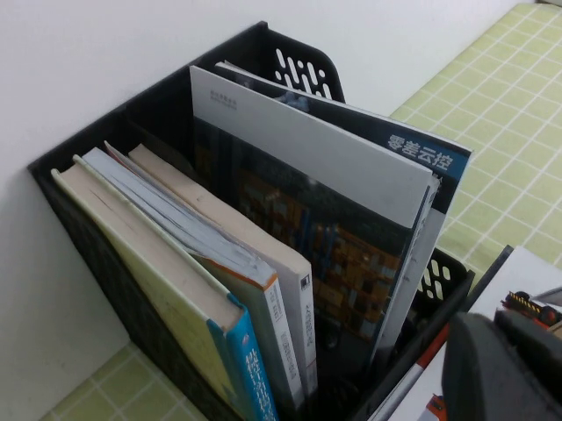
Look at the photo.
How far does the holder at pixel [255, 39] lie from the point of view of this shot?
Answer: Around 48.3 centimetres.
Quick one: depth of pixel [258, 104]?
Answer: Around 38.9 centimetres.
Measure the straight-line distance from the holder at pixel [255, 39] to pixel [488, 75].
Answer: Around 48.8 centimetres.
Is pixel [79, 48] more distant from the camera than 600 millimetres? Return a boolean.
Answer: False
